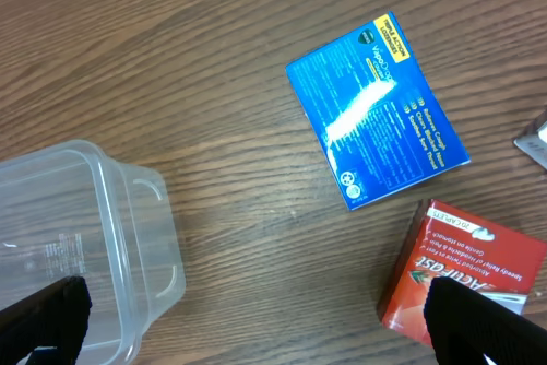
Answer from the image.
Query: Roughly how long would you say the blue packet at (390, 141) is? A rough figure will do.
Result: 4 in
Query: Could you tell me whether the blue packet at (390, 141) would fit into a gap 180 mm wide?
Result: yes
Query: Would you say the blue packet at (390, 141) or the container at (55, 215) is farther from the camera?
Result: the container
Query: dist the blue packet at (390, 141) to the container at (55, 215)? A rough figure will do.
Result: 12 in
